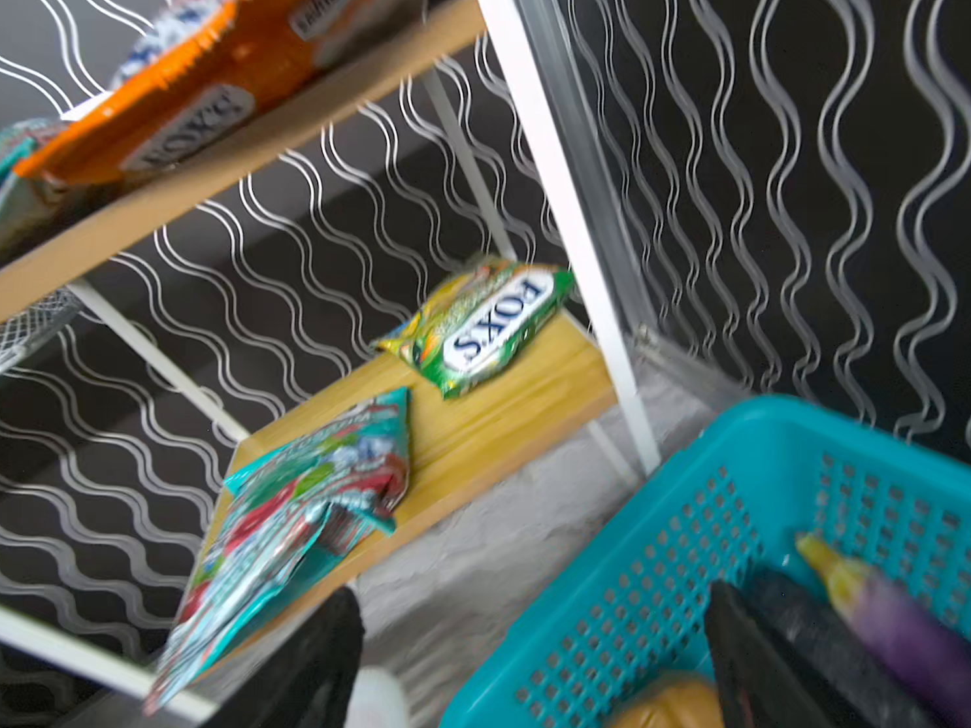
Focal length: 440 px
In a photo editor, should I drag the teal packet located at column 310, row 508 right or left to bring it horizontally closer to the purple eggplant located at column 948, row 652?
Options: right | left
right

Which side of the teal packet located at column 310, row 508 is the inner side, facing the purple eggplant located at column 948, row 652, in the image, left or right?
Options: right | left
right

